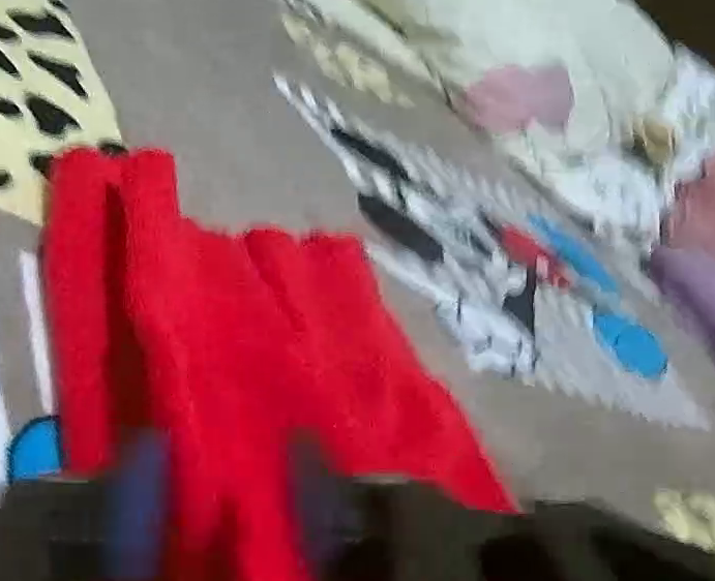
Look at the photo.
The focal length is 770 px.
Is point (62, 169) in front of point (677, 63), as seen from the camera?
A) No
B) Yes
B
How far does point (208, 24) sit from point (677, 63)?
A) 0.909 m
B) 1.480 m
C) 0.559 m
A
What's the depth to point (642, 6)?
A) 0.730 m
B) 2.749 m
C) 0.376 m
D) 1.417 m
D
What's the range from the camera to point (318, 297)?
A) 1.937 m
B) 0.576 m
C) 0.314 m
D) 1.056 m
C
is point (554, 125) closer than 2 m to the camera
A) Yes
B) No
A
